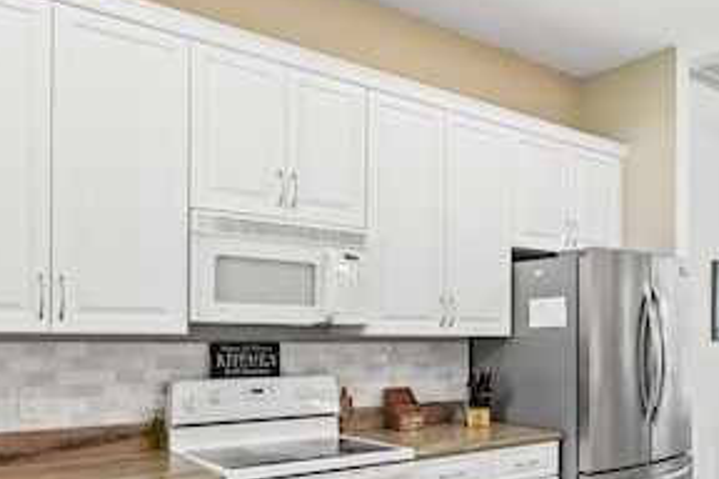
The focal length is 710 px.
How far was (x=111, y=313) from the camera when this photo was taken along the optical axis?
8.02 feet

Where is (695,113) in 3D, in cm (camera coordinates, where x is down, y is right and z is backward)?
(-89, 244, -511)

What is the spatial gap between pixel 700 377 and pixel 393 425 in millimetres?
2934

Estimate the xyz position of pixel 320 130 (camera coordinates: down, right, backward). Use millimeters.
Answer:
(-422, -144, -3000)

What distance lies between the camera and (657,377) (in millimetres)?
3273

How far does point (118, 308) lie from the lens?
2.46m

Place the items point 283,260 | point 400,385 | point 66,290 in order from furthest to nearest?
point 400,385
point 283,260
point 66,290

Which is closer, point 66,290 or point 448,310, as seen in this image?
point 66,290

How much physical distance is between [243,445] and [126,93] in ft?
4.47

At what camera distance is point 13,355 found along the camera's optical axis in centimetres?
255

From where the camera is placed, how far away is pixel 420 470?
270 centimetres

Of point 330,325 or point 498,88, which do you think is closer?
point 330,325

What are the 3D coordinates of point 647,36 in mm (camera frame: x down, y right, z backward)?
(-1045, 1522, -3783)

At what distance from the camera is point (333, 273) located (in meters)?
2.90

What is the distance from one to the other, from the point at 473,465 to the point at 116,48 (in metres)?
2.05

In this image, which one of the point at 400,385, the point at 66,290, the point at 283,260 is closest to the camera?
the point at 66,290

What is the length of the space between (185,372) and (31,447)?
61 centimetres

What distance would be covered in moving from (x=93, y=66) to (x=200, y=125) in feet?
1.26

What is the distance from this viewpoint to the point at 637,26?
367 cm

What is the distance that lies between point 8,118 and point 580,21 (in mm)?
2638

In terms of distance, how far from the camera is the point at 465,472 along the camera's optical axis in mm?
2830

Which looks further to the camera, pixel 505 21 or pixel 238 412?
pixel 505 21

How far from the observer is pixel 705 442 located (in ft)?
16.4
